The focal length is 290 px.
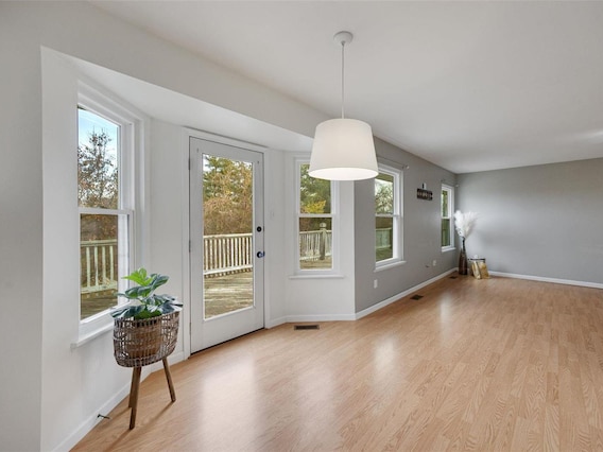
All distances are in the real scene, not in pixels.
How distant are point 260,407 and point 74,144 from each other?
2.02 metres

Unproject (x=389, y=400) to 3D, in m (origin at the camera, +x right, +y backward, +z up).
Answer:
(0.62, -2.01, -1.23)

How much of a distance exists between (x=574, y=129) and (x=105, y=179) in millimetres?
5238

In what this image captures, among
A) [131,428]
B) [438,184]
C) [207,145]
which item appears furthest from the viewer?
[438,184]

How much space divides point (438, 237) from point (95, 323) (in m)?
5.94

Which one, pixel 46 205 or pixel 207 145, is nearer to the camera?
pixel 46 205

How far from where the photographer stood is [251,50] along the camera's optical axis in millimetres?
2049

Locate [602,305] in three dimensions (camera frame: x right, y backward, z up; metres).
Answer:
(4.48, -4.06, -1.18)

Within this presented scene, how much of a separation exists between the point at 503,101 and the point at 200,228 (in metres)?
3.27

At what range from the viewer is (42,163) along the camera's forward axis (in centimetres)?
153

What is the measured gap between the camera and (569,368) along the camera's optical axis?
2335mm

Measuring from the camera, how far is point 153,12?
171cm

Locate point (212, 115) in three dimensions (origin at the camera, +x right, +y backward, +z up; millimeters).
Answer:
(-727, -2438, 919)

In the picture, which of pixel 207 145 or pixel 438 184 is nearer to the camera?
pixel 207 145

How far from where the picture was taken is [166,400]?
83.2 inches

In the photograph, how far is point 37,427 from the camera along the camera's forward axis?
1.51 metres

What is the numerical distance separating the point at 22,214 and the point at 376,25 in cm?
217

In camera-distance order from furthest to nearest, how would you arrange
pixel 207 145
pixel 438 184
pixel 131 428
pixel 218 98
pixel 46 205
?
pixel 438 184 → pixel 207 145 → pixel 218 98 → pixel 131 428 → pixel 46 205

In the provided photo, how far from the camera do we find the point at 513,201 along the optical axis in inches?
236

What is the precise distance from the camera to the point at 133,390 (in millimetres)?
1888

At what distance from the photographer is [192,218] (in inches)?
112

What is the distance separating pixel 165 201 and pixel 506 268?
687cm
